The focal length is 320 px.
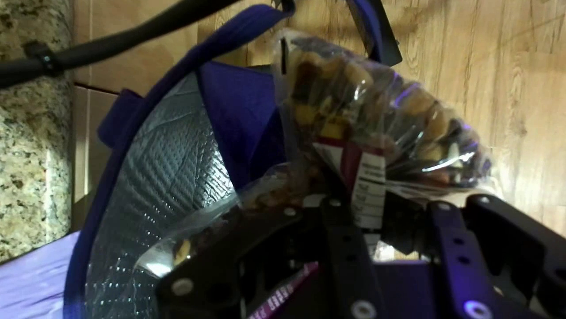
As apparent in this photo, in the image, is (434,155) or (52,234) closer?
(434,155)

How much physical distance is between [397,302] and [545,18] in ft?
5.164

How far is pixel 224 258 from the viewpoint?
0.318ft

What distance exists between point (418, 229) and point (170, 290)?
0.249 feet

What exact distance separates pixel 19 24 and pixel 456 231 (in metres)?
0.406

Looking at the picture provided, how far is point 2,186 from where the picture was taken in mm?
324

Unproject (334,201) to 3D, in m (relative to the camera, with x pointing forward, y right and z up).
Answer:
(0.131, 0.020, -0.017)

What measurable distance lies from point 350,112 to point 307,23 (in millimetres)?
1141

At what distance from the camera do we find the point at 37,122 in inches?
12.73

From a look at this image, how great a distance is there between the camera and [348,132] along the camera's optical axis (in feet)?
0.433

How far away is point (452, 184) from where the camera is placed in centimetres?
13.3

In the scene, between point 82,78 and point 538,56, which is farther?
point 538,56

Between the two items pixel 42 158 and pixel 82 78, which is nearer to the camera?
pixel 42 158

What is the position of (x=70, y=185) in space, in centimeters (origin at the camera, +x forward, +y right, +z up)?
(34.6, -23.0, -2.7)

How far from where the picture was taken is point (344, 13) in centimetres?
116.2

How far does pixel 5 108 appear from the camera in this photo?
0.319m

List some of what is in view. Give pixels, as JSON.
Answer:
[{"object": "packet", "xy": [353, 89]}, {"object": "bag", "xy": [154, 177]}]

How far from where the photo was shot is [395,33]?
1.180 metres
